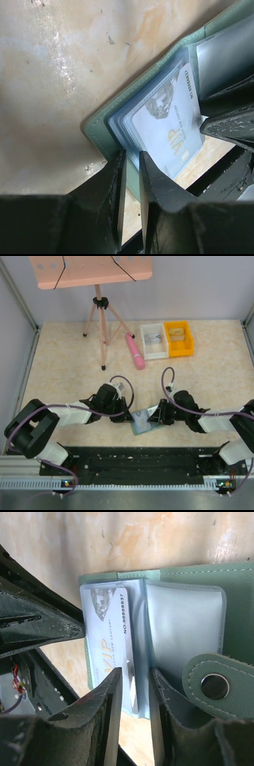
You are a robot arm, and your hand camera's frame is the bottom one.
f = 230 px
Query: I'd like the distance from the camera to the VIP card at x=110, y=633.
Options: 15.8 cm | 4.9 cm | 8.8 cm
Result: 15.8 cm
Query: What lateral offset separates the card holder at x=245, y=602 from the gripper's fingertips?
Options: 4.6 cm right | 4.6 cm left
Result: 4.6 cm right
Query: Which way, and how far, should the hand shift sideways to be centered on the VIP card at x=110, y=633, in centimeters?
Result: 1.7 cm left
